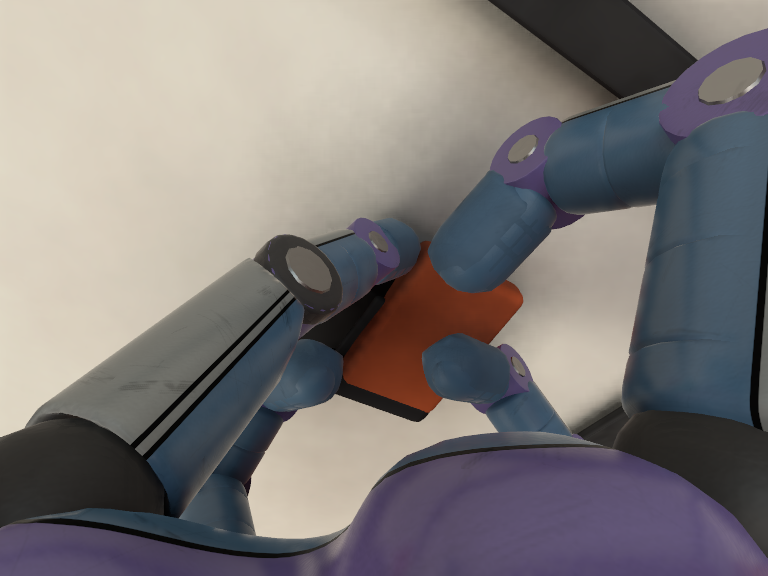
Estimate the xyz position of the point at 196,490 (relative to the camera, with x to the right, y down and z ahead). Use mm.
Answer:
(-27, 29, 63)

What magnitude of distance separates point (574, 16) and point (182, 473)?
0.133 m

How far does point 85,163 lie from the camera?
0.521 feet

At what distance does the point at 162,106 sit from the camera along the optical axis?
145mm

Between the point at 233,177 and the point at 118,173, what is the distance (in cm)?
4.1

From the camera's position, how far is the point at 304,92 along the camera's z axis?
0.142 m

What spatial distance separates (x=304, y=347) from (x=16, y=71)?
0.408ft

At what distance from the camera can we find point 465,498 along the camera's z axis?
30mm

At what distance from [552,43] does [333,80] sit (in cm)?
6.4

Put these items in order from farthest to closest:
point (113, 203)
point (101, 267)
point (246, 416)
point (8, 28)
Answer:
point (101, 267) → point (113, 203) → point (8, 28) → point (246, 416)

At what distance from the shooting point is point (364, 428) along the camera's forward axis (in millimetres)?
265

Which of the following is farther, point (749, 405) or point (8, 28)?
point (8, 28)

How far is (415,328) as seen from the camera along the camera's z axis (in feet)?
0.579

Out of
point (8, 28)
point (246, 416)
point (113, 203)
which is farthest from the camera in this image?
point (113, 203)

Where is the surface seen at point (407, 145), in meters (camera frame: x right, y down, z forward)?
(0.008, -0.049, 0.152)

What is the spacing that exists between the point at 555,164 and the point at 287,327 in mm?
66

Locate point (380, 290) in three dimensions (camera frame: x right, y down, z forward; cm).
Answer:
(-0.1, 0.1, 18.0)

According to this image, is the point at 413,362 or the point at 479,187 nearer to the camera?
the point at 479,187

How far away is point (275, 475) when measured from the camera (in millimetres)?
305

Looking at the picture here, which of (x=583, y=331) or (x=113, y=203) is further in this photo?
(x=583, y=331)

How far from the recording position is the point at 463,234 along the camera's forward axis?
0.353 ft

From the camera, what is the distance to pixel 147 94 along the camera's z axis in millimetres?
143

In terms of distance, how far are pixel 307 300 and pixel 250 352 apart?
0.88 inches
